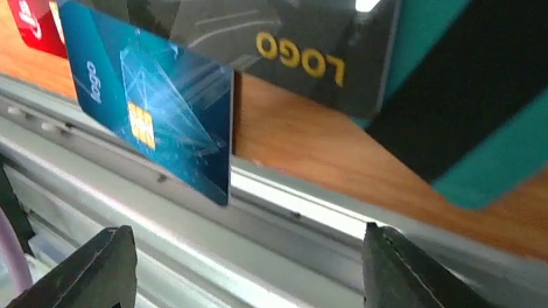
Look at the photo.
Measuring sideways from the blue card at [164, 98], which edge of the frame, right or left, could a ruler reach only in the longest distance? right
To slide the blue card at [164, 98] to the horizontal centre of the photo, which way should it move, right or left? right
